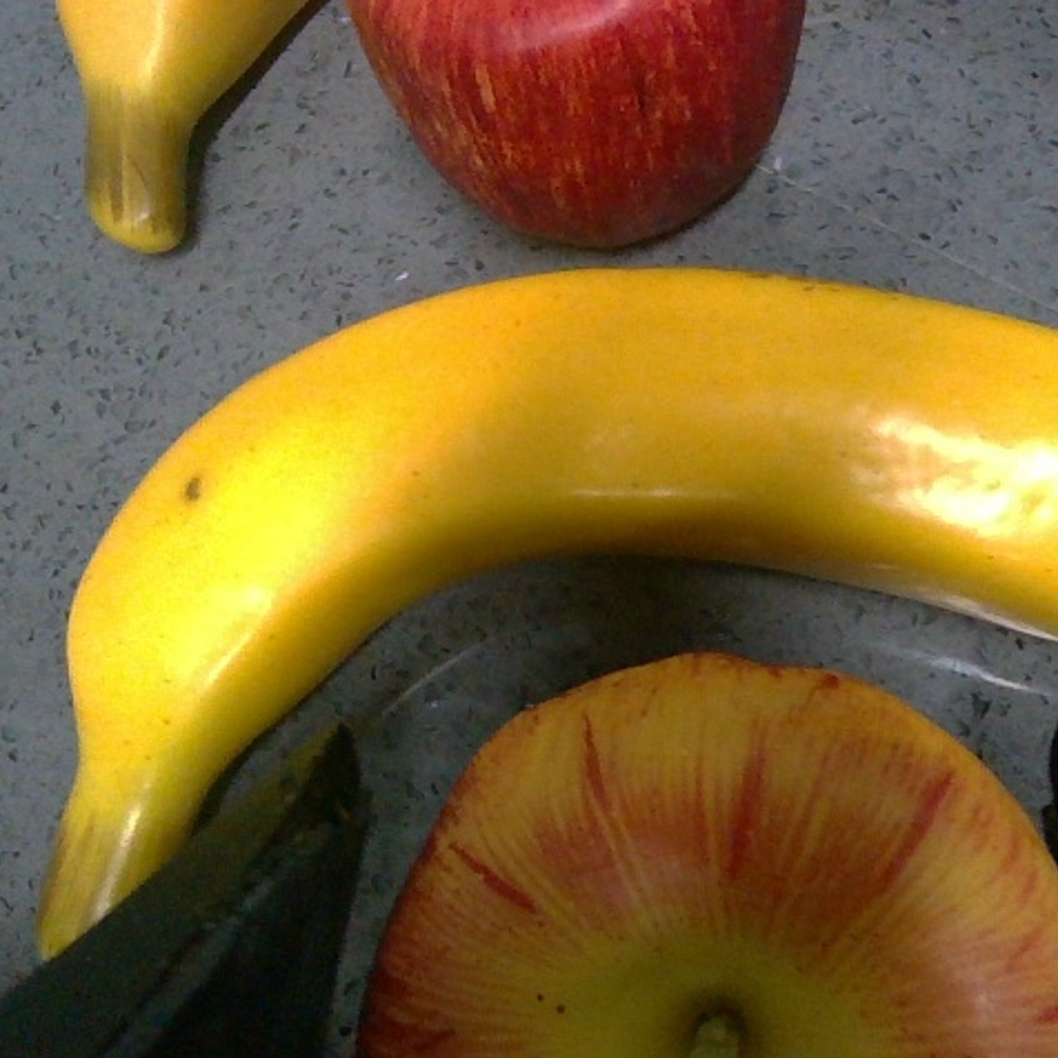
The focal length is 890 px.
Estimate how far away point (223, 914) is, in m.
0.071
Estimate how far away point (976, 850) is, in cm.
6.9
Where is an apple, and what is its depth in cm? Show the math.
Location: (743, 892)
Opposite edges: (421, 860), (1052, 860)
Size in pixels = 1052 - 421 = 631 px
Physical size ≈ 5.3 cm
Depth = focal length * physical size / size in pixels = 890 * 5.3 / 631 = 7.5 cm
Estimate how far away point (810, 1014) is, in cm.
6.7
